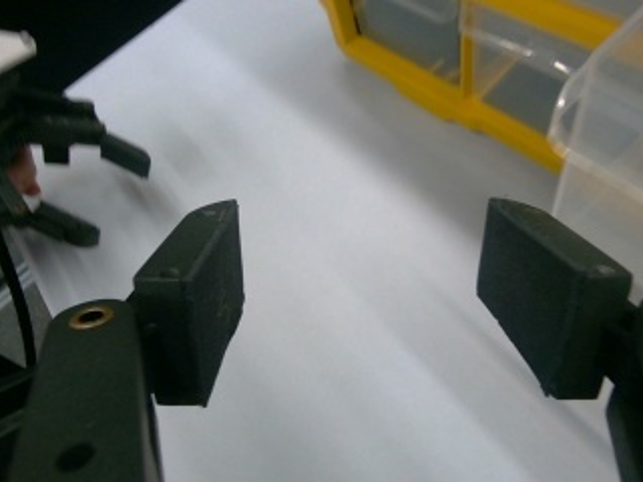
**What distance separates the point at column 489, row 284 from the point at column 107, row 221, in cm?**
37.6 cm.

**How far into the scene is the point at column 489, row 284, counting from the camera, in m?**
0.105 m.

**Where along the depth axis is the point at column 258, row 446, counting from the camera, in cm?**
27.4 cm.

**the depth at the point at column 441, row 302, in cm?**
28.2 cm.

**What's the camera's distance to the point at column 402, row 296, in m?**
0.291 m.

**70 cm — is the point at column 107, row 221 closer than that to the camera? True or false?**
True.

